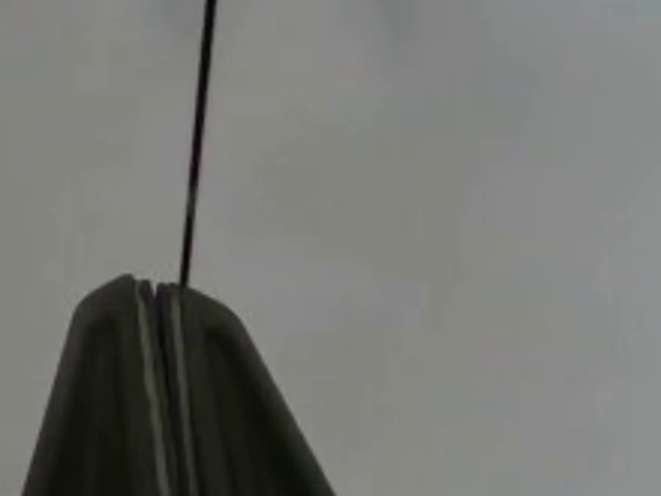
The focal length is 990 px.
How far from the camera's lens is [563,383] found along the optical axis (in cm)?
59.7

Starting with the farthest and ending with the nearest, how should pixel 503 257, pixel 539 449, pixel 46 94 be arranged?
pixel 539 449 > pixel 503 257 > pixel 46 94

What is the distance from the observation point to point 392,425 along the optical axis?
61.4 cm

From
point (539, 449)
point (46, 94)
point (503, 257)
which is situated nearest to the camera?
point (46, 94)

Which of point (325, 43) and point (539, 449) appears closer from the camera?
point (325, 43)

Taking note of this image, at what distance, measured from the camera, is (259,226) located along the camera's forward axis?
18.96 inches

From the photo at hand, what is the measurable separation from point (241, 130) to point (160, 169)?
0.041m

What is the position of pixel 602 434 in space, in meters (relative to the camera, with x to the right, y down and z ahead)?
(0.158, 0.114, 0.637)

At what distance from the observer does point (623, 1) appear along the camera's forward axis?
417mm

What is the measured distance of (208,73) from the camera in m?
0.415

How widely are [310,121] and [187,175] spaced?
0.195ft

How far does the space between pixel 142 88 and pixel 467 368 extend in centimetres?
25.9

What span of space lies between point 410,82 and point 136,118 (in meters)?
0.113

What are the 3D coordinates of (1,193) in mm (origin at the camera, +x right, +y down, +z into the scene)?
(-151, -26, 444)

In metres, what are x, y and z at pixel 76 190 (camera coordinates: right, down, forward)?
(-0.116, -0.027, 0.450)

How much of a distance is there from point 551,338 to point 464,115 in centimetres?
16.8

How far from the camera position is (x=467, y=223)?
49.6cm

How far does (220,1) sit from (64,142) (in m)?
0.095

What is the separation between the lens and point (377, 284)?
1.703 feet

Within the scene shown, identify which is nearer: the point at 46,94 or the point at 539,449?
the point at 46,94

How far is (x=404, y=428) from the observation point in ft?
2.028

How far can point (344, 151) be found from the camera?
45.4cm
